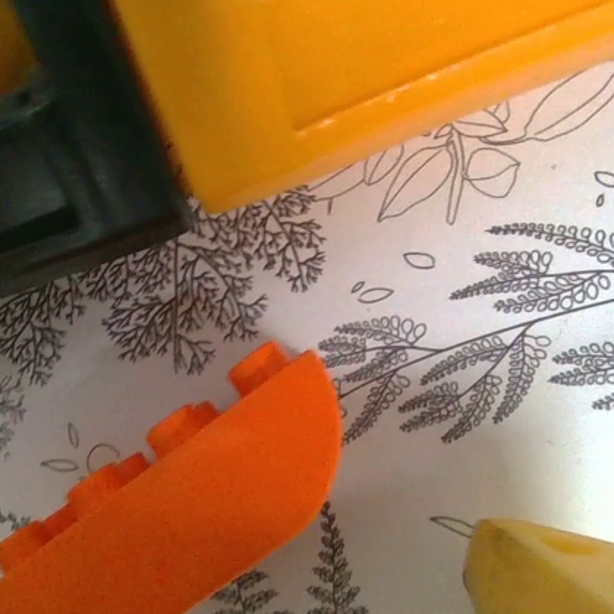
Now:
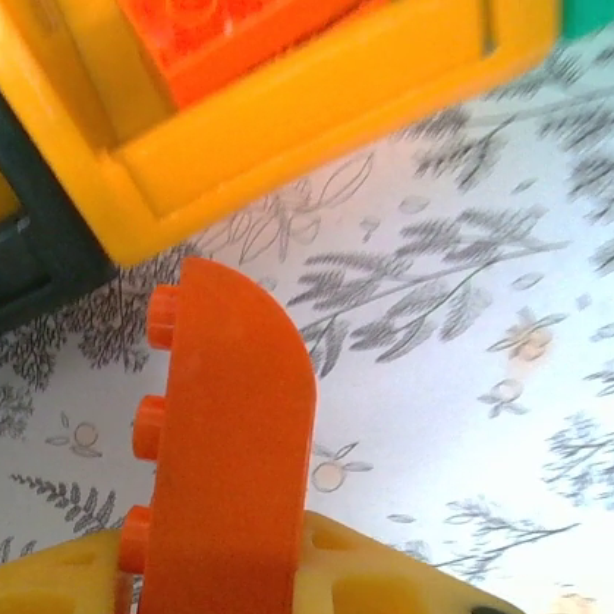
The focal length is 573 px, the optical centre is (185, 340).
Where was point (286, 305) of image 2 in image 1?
[446, 301]
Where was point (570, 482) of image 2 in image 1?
out of view
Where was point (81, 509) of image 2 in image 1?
hidden
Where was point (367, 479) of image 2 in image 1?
hidden
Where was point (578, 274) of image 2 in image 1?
out of view
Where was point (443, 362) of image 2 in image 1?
out of view
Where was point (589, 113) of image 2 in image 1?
out of view
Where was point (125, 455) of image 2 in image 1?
hidden
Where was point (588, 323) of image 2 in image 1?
out of view
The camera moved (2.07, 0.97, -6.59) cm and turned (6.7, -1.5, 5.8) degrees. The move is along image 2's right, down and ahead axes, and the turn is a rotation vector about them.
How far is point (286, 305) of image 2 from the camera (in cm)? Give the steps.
In image 1: (446, 301)
Lens distortion: small
With the camera's turn undone = (446, 301) rotated by (-6.7, 1.5, -5.8) degrees = (461, 341)
Shift in x = 461 − 286 = 175 px
Pixels from centre = 461 − 185 = 276 px
Depth = (focal length × move right − pixels from centre × move ahead) / shift = (573 × 2.07 − 276 × (-6.59)) / 175 = (1186.11 − (-1818.84)) / 175 = 3004.95 / 175 = 17.2 cm
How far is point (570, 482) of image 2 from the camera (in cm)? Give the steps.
In image 1: out of view, so can't triangulate
Depth ≈ 14.4 cm
